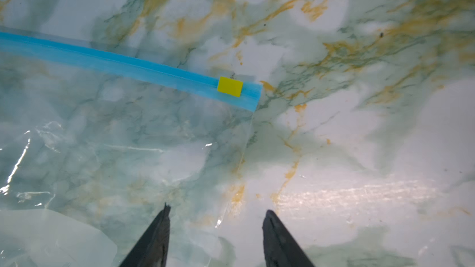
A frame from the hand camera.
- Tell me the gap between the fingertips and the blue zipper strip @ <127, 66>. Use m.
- 0.104m.
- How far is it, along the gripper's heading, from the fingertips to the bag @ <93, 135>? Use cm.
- 6.1cm.
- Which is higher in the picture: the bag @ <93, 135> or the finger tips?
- The bag @ <93, 135>.
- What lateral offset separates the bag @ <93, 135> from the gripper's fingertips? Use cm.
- Left 9.2cm.
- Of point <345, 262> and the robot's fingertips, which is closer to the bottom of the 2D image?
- Point <345, 262>.
